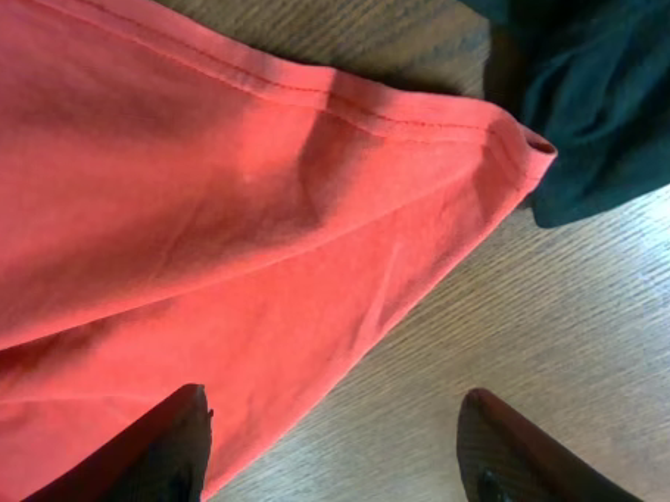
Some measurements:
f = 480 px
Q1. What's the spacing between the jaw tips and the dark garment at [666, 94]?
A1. Approximately 13.4 centimeters.

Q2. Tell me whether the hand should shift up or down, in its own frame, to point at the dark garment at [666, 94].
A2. Up.

